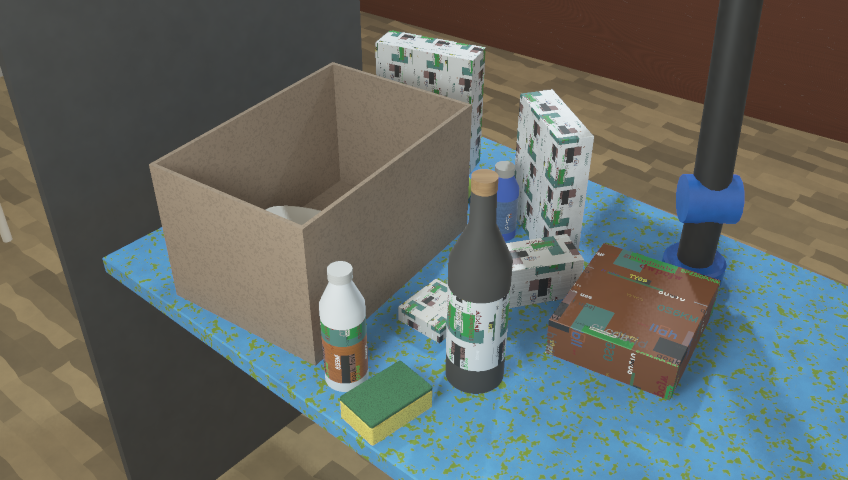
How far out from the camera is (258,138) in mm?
1280

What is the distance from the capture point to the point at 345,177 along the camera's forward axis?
58.60 inches

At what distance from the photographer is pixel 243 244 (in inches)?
42.95

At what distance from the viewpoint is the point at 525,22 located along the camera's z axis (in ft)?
12.241

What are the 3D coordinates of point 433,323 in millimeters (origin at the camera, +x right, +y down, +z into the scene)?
(13, 113, 1165)

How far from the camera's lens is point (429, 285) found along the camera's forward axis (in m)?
1.230

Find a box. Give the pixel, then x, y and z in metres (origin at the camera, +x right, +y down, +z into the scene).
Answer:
(543, 269), at (0.166, 0.041, 1.203)

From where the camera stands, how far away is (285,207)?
1.347m

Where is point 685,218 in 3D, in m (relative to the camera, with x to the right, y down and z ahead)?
(0.361, -0.030, 1.194)

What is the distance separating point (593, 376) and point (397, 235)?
0.326 meters

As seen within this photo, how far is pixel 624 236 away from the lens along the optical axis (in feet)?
4.506

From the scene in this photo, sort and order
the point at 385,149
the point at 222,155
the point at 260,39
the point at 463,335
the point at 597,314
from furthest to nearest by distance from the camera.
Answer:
the point at 260,39 → the point at 385,149 → the point at 222,155 → the point at 597,314 → the point at 463,335

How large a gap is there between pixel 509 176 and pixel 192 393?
873 millimetres

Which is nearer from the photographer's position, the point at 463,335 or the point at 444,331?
the point at 463,335

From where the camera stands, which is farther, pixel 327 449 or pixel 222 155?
pixel 327 449

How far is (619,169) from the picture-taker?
9.985 feet

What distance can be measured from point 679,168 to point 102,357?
2.155 metres

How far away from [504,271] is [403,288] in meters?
0.300
